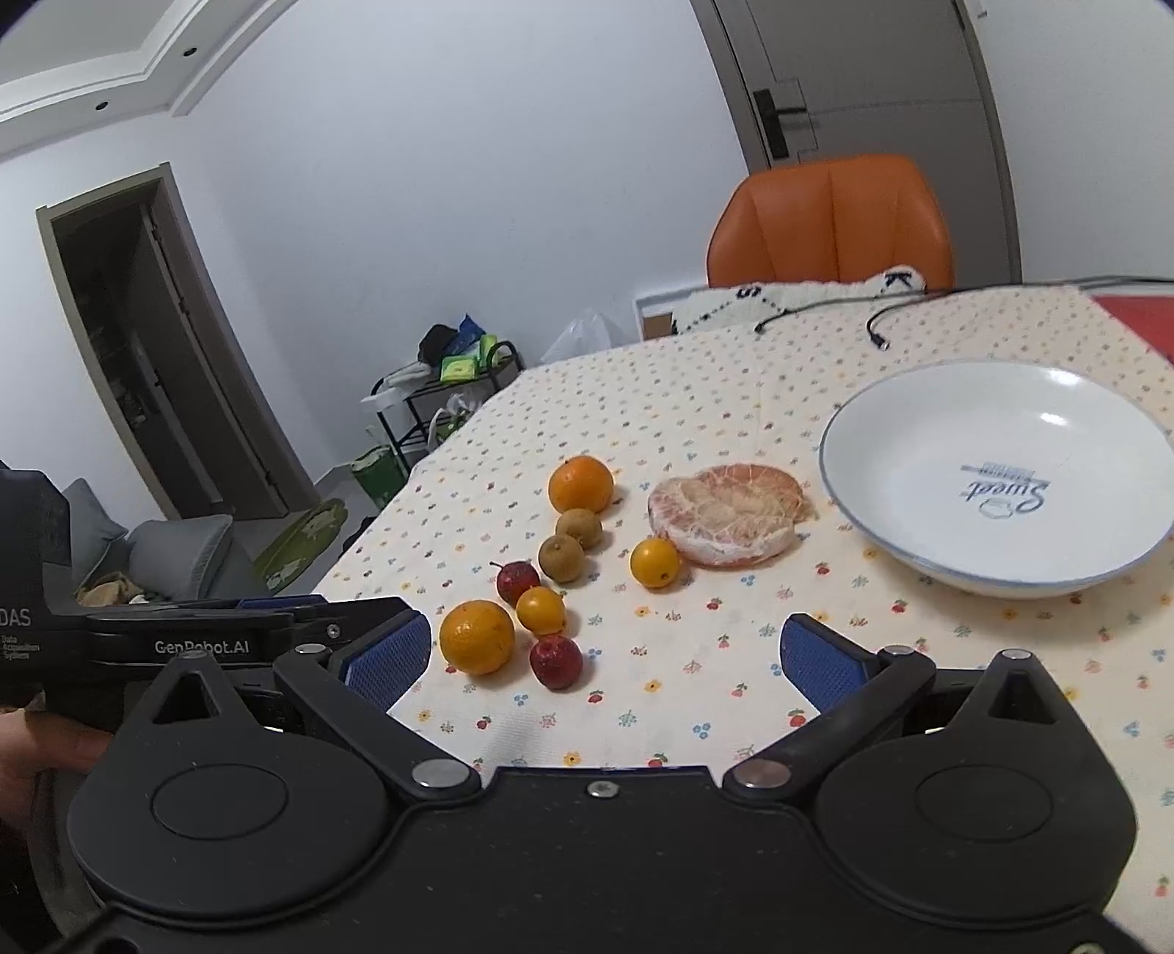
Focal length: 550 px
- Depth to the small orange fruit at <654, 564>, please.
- Close to 274 mm.
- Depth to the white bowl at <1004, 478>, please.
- Close to 244 mm.
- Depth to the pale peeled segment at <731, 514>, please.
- Close to 289 mm.
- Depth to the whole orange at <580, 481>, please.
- Close to 349 mm.
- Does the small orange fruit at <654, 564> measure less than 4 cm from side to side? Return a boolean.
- true
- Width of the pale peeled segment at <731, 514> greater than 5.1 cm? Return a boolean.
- true
